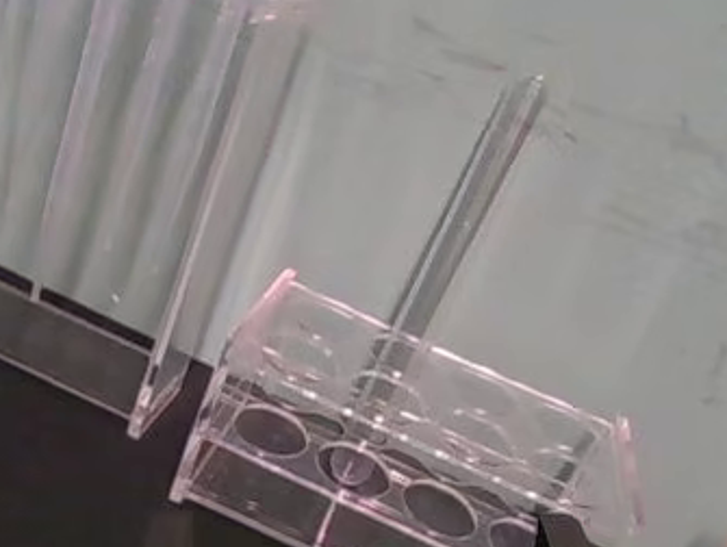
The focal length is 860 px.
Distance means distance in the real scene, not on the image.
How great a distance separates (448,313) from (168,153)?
143 mm

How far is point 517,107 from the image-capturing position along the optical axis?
13.36 inches

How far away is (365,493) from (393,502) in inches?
0.50

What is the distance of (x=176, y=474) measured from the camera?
1.050 ft

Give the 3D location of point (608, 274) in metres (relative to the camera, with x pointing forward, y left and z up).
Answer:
(0.354, -0.100, 0.000)

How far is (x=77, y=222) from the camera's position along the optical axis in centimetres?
40.0

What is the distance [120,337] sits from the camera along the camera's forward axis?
401 millimetres

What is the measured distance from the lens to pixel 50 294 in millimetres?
412

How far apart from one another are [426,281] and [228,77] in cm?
12.2

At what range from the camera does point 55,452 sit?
31.7 cm

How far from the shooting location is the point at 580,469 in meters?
0.375

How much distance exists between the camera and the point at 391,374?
14.63 inches

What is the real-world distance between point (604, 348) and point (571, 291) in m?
0.029

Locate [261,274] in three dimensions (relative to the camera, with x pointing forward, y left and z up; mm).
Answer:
(391, 47, 0)

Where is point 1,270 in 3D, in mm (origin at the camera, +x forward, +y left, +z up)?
(414, 179, 2)

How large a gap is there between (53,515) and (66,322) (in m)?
0.119

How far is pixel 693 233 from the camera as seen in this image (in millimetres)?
341

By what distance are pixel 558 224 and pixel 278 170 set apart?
4.75 inches
